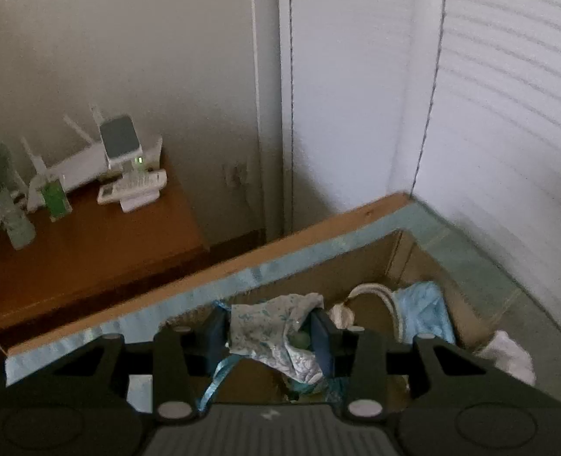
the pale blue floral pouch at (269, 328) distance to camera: 134 mm
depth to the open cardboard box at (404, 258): 289 mm
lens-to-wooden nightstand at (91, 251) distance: 451 mm
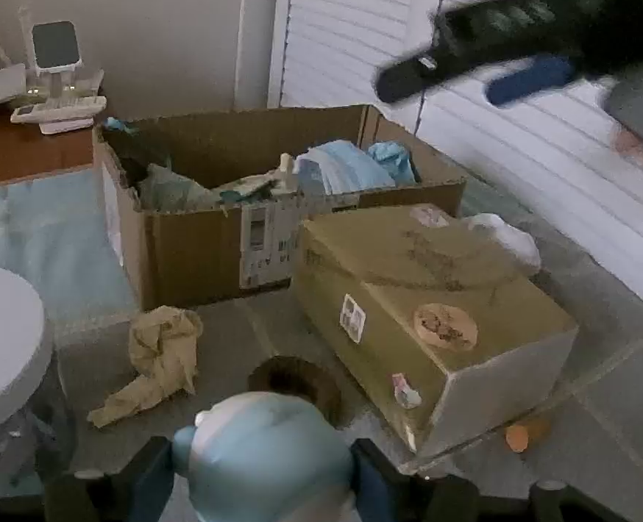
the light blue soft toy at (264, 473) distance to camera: 113 mm
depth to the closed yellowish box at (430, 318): 238 mm
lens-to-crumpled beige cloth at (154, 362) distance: 250 mm
